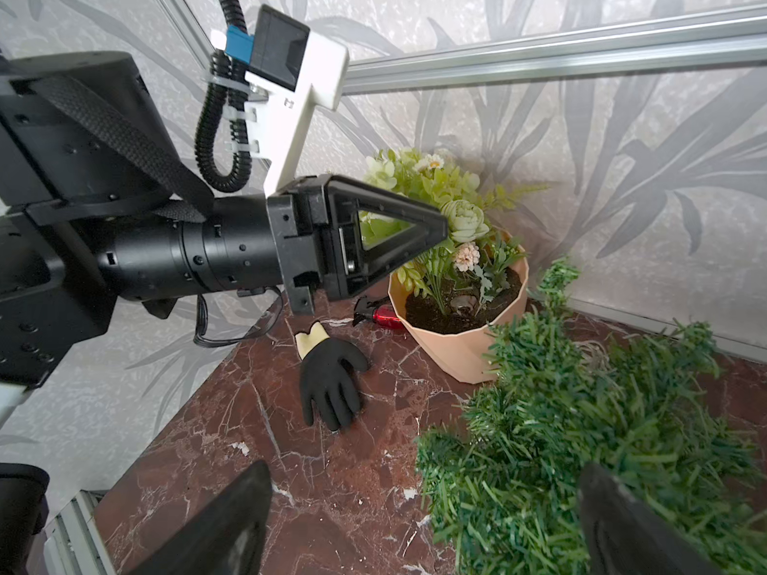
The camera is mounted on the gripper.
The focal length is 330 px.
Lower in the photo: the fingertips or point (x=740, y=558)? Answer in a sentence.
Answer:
Point (x=740, y=558) is lower in the photo.
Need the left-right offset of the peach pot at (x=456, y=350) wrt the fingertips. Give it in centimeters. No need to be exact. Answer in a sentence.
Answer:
The side offset from the fingertips to the peach pot works out to 4 cm to the right.
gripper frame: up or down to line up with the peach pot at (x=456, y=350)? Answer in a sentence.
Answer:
For pointing at the peach pot at (x=456, y=350), the required vertical shift in the end effector's frame is down.
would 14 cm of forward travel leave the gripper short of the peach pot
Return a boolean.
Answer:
true
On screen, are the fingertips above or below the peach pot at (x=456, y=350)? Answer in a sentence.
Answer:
In the photo, the fingertips are below the peach pot at (x=456, y=350).
